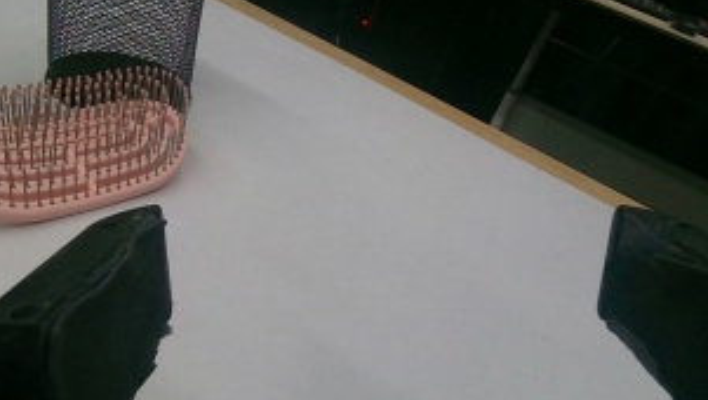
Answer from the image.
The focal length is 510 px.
Query: I'd like to know which is nearer the camera: the brush seen at column 34, row 154 or pixel column 431, row 132.
Result: The brush seen at column 34, row 154
Query: Find the distance between pixel column 177, row 330 and the camera.
Result: 0.187 m
Query: What is the Euclidean distance between pixel column 224, row 142 and the brush seen at column 34, row 154?
Result: 0.107 m
Query: Along the viewing direction, how far away is pixel column 565, row 69?
Result: 1.606 m
Query: Who's farther from the camera here, pixel column 659, row 111 or pixel column 570, row 264?
Result: Pixel column 659, row 111
Query: Could you tell me how far apart pixel column 177, row 330 and pixel column 431, row 132 really are?
Result: 0.277 m
